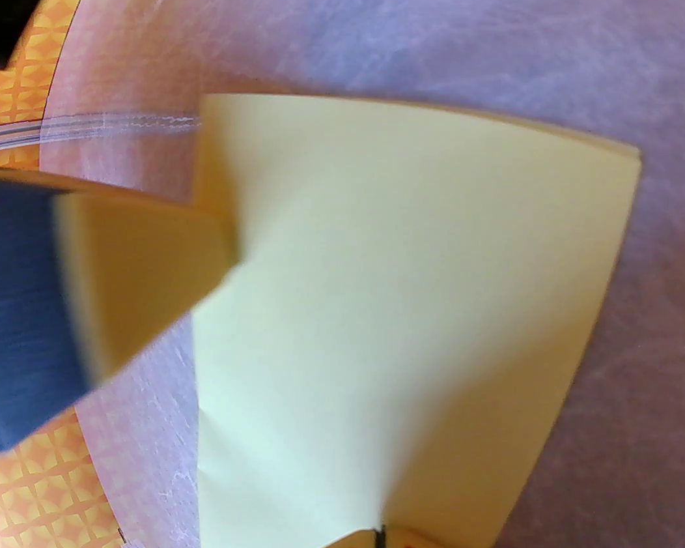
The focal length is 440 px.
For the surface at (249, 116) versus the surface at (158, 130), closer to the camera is the surface at (249, 116).
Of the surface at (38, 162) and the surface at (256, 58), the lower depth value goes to the surface at (256, 58).
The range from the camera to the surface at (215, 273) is 9.5 cm.
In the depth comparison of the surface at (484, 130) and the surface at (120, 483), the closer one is the surface at (484, 130).
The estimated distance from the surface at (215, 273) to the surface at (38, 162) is 70.1 cm.
